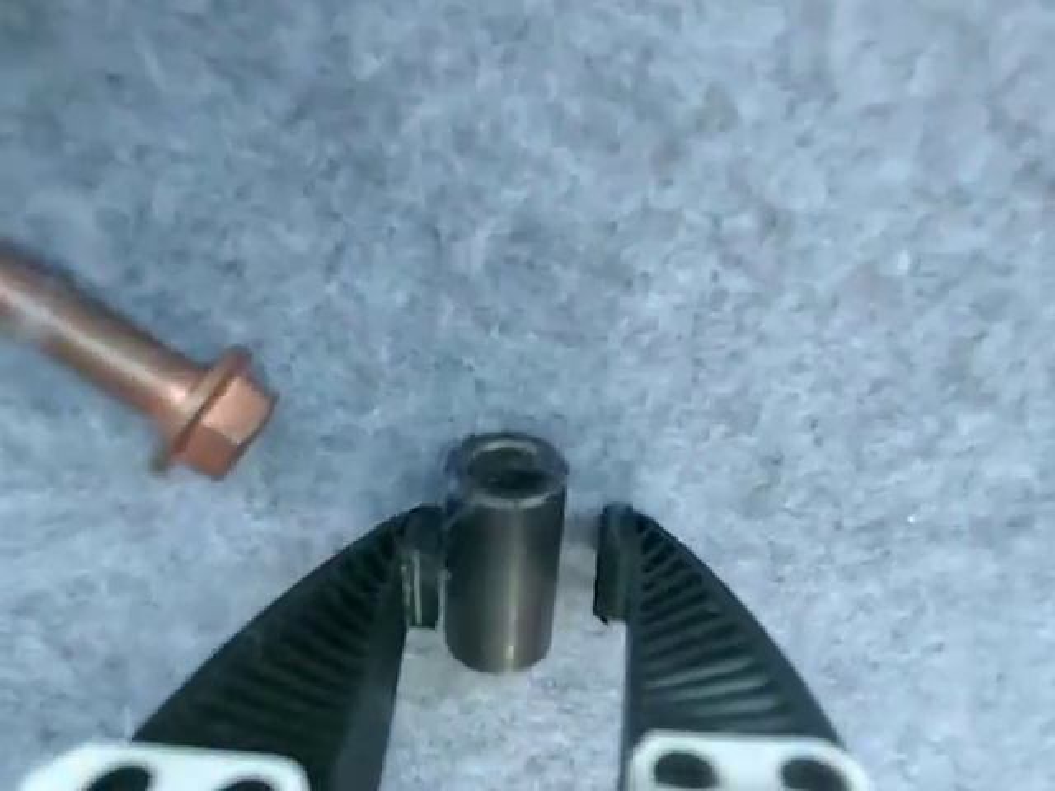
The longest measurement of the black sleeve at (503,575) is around 37 mm.
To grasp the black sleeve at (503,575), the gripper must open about 17 mm.
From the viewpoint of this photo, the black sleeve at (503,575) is 106 mm away.
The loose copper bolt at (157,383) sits 99 mm from the camera.
